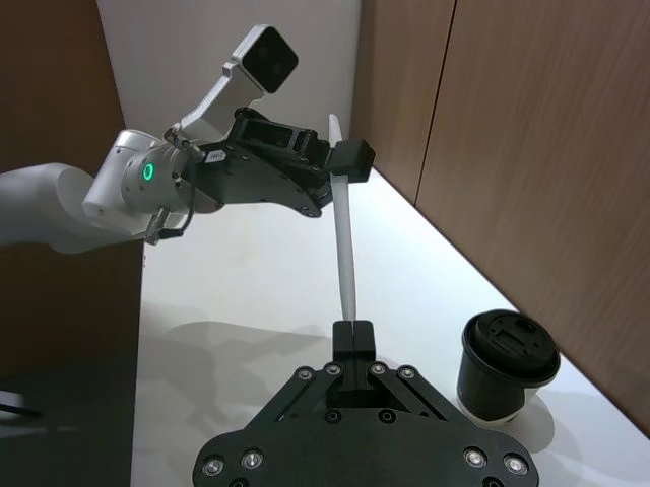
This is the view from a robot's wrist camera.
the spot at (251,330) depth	0.50 m.
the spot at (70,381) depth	1.25 m.
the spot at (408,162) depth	0.80 m.
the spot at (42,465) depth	1.06 m.
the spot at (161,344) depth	0.48 m.
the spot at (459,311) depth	0.56 m.
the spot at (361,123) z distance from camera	0.99 m.
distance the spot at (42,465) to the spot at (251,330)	0.99 m.
